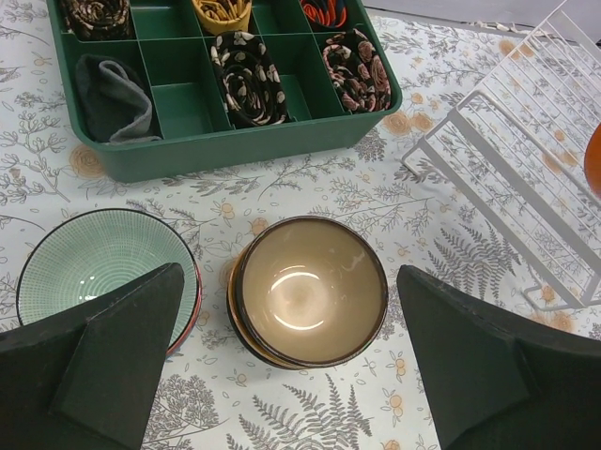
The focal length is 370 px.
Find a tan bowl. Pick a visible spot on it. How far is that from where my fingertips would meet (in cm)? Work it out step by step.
Where the fingertips would meet: pixel (289, 272), depth ≈ 14.9 cm
Tan bowl: pixel (312, 291), depth ≈ 31.6 cm
Ahead = object depth - fingertip depth = 31.6 - 14.9 = 16.7 cm
Right of the fingertips ≈ 1.8 cm
Down from the fingertips ≈ 3.6 cm
Distance = √(ahead² + right² + down²) = √(16.7² + 1.8² + 3.6²) = 17.2 cm
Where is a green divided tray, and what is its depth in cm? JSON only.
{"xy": [167, 53], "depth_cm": 35.6}
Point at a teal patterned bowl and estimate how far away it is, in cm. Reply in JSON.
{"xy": [100, 248], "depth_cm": 27.6}
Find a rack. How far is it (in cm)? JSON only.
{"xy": [510, 144], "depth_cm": 52.4}
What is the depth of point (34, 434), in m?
0.069
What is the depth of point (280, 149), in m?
0.383
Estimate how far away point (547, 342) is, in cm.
7.1
